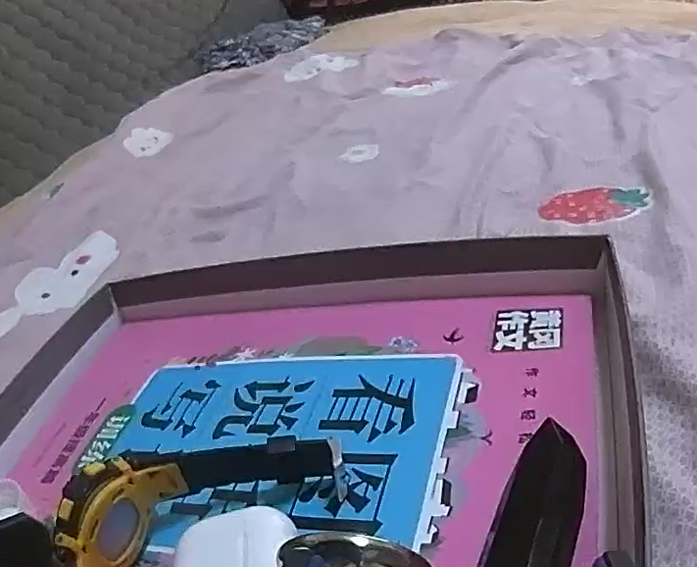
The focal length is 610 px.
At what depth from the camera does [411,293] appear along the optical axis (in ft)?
1.005

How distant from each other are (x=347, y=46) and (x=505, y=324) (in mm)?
1081

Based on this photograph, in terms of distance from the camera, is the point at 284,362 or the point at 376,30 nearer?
the point at 284,362

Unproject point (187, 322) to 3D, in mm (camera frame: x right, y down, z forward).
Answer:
(-96, 20, 353)

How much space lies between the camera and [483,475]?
7.72 inches

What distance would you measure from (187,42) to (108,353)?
1221mm

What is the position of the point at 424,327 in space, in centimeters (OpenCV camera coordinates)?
(3.6, 2.1, 28.6)

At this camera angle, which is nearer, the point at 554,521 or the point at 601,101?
the point at 554,521

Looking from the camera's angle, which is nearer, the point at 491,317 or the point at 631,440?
the point at 631,440

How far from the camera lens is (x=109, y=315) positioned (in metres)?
0.369

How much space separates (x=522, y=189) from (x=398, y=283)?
15.4cm

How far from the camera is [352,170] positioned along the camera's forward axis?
50.7 centimetres

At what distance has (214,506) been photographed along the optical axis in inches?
8.51

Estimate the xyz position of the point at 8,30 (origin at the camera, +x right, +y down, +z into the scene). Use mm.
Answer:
(-621, -476, 897)

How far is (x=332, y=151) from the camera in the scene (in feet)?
1.840

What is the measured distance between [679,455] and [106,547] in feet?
0.675

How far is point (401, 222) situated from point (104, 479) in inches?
10.51

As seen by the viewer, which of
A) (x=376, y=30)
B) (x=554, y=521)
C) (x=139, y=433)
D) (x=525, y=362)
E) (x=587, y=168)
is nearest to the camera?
(x=554, y=521)

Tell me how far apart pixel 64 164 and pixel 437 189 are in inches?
31.07

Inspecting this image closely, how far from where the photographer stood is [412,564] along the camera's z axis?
135 millimetres

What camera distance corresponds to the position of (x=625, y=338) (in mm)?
200

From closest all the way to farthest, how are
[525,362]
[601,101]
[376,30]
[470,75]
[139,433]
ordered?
[525,362] → [139,433] → [601,101] → [470,75] → [376,30]

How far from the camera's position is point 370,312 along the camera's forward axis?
12.18 inches
